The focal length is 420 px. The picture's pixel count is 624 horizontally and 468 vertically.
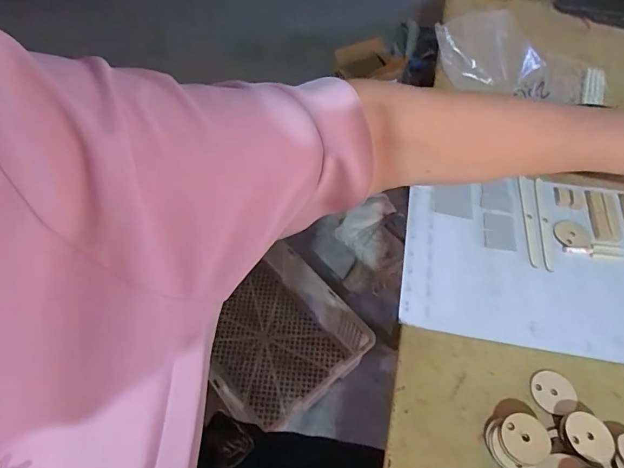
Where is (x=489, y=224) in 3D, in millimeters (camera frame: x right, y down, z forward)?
(188, -10, 441)

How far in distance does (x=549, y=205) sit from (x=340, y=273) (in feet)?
2.912

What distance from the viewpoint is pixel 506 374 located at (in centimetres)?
34.6

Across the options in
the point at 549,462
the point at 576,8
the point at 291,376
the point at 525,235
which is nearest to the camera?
the point at 549,462

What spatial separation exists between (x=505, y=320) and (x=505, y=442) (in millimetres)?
108

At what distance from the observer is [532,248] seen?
41.9cm

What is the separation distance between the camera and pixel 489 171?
0.339 metres

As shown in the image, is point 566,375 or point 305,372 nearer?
point 566,375

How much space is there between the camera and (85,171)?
0.588 feet

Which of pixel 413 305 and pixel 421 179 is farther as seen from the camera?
pixel 413 305

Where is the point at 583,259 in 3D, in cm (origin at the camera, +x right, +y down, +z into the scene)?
(26.8, 2.5, 41.0)

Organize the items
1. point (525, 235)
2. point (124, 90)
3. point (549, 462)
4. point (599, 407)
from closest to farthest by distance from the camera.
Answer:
point (124, 90), point (549, 462), point (599, 407), point (525, 235)

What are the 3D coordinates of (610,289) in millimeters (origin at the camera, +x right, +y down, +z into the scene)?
(279, 52, 388)

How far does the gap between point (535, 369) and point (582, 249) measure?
0.146 m

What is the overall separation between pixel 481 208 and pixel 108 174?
15.11 inches

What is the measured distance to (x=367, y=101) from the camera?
0.293 meters

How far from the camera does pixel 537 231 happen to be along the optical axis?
1.418 ft

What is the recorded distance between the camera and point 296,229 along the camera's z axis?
0.336m

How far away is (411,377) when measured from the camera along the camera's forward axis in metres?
0.346

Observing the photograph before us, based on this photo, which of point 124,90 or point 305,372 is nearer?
point 124,90

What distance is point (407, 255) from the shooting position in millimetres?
412

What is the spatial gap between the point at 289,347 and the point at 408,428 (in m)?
0.833

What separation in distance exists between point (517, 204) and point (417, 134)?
21.1 centimetres
